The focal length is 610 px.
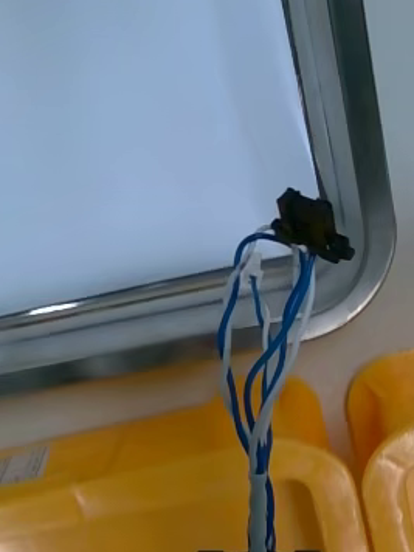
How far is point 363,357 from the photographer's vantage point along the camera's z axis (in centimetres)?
26.1

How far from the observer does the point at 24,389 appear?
0.239 meters

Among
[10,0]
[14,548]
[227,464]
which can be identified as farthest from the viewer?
[14,548]

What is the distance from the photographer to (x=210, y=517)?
0.947ft

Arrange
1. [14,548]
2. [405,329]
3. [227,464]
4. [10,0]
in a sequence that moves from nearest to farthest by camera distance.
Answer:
1. [227,464]
2. [10,0]
3. [405,329]
4. [14,548]

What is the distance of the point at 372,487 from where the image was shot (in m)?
0.204

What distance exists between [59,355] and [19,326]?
31mm

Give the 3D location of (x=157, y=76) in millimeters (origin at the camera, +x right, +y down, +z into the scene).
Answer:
(-18, -74, 228)

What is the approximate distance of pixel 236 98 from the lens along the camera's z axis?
22.9 centimetres

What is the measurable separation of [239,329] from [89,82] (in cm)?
10.7

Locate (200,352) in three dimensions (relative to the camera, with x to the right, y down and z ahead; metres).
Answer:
(-0.002, 0.029, 0.232)

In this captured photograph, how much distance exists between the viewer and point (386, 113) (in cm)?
22.9

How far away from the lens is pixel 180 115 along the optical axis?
23.2 cm

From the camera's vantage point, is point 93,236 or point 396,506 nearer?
point 396,506

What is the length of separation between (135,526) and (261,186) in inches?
6.73

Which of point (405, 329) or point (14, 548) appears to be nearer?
point (405, 329)

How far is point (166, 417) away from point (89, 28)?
15.9 centimetres

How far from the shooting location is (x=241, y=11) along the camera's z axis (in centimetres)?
22.0

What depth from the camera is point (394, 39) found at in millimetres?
221

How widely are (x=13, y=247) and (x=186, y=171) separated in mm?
76

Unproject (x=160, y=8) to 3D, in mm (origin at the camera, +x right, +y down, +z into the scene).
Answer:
(-17, -96, 221)

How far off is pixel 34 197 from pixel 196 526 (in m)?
0.168

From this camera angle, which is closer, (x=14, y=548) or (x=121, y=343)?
(x=121, y=343)
